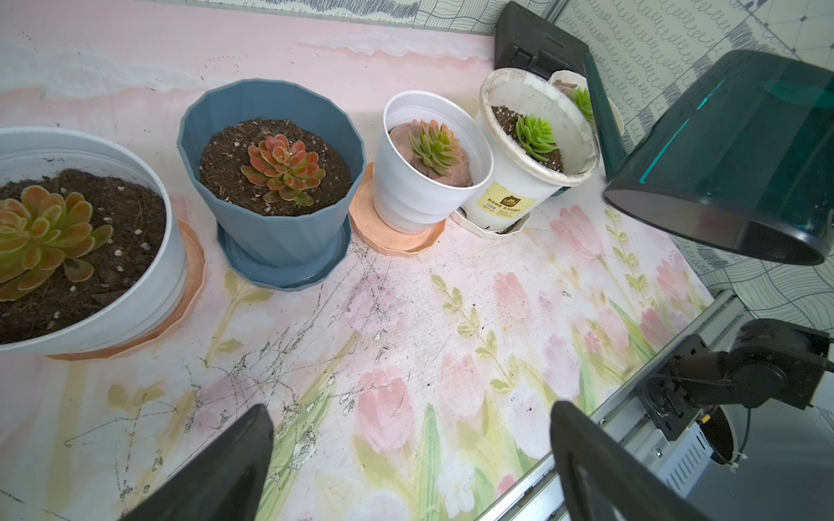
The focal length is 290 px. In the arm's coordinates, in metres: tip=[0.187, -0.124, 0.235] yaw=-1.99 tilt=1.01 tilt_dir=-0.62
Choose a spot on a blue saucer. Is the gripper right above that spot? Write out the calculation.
Blue saucer: pixel (296, 277)
Spot straight below the gripper: (340, 425)
Gap right in the picture ≈ -0.063 m
Gap up in the picture ≈ 0.131 m
Picture right, in the arm's axes = (cos(yaw), sin(yaw)) = (cos(-1.99), sin(-1.99)) = (-0.407, -0.913)
Picture up, in the arm's axes = (-sin(yaw), cos(yaw)) = (0.913, -0.407)
Move = gap right × picture right + gap up × picture up = -0.063 × (-0.407, -0.913) + 0.131 × (0.913, -0.407) = (0.145, 0.004) m
Target = tip + move = (0.187, -0.124) + (0.145, 0.004) = (0.332, -0.120) m
Length of the move = √(0.145² + 0.004²) = 0.145 m
Lined up (within 0.02 m)? 0.145 ≥ 0.02, so no
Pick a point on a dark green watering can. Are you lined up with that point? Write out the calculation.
Dark green watering can: pixel (725, 178)
Spot straight below the gripper: (340, 425)
Gap right in the picture ≈ 0.275 m
Gap up in the picture ≈ 0.169 m
Picture right, in the arm's axes = (cos(yaw), sin(yaw)) = (cos(-1.99), sin(-1.99)) = (-0.407, -0.913)
Picture up, in the arm's axes = (-sin(yaw), cos(yaw)) = (0.913, -0.407)
Move = gap right × picture right + gap up × picture up = 0.275 × (-0.407, -0.913) + 0.169 × (0.913, -0.407) = (0.042, -0.320) m
Target = tip + move = (0.187, -0.124) + (0.042, -0.320) = (0.229, -0.444) m
Length of the move = √(0.042² + (-0.320)²) = 0.323 m
Lined up (within 0.02 m)? 0.323 ≥ 0.02, so no
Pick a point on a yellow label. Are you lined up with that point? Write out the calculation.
Yellow label: pixel (499, 201)
Spot straight below the gripper: (340, 425)
Gap right in the picture ≈ 0.168 m
Gap up in the picture ≈ 0.238 m
Picture right, in the arm's axes = (cos(yaw), sin(yaw)) = (cos(-1.99), sin(-1.99)) = (-0.407, -0.913)
Picture up, in the arm's axes = (-sin(yaw), cos(yaw)) = (0.913, -0.407)
Move = gap right × picture right + gap up × picture up = 0.168 × (-0.407, -0.913) + 0.238 × (0.913, -0.407) = (0.149, -0.250) m
Target = tip + move = (0.187, -0.124) + (0.149, -0.250) = (0.336, -0.374) m
Length of the move = √(0.149² + (-0.250)²) = 0.291 m
Lined up (within 0.02 m)? 0.291 ≥ 0.02, so no
